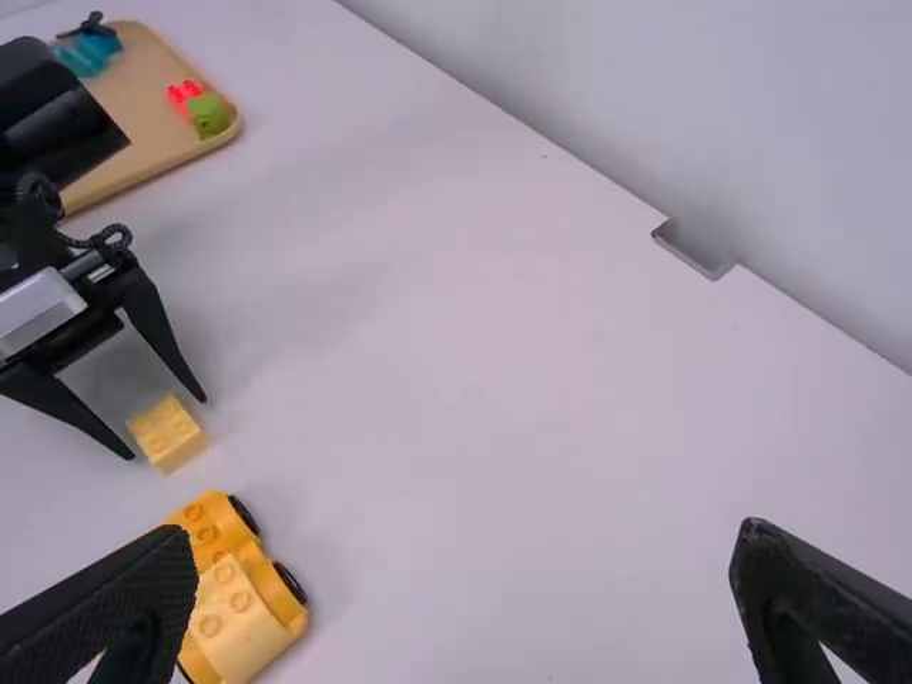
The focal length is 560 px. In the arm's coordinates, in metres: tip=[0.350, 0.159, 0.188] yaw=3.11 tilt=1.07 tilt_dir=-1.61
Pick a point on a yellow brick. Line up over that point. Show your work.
Yellow brick: at (166, 431)
Going straight down, the gripper lands at: (461, 679)
Offset right in the picture ≈ -0.177 m
Offset up in the picture ≈ 0.128 m
Picture right, in the arm's axes = (cos(yaw), sin(yaw)) = (cos(3.11), sin(3.11)) = (-1.000, 0.032)
Picture up, in the arm's axes = (-sin(yaw), cos(yaw)) = (-0.032, -1.000)
Move = offset right × picture right + offset up × picture up = -0.177 × (-1.000, 0.032) + 0.128 × (-0.032, -1.000) = (0.173, -0.134) m
Target = tip + move = (0.350, 0.159) + (0.173, -0.134) = (0.523, 0.025) m
Length of the move = √(0.173² + (-0.134)²) = 0.219 m
Lined up before the move (within 0.02 m)? 0.219 ≥ 0.02, so no
